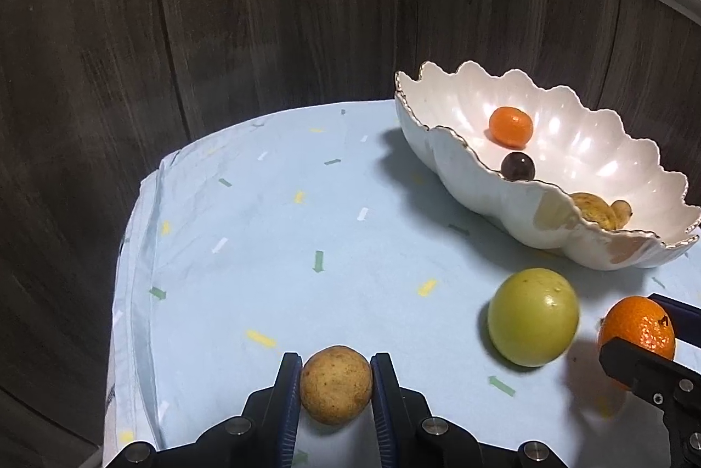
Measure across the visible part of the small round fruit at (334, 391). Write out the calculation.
Actual span ≈ 2.7 cm
Edge pixels: (332, 426), (339, 345)
Apparent span = √((339 - 332)² + (426 - 345)²) = 81 px
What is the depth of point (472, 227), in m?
0.216
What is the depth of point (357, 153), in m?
0.278
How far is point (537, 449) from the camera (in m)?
0.062
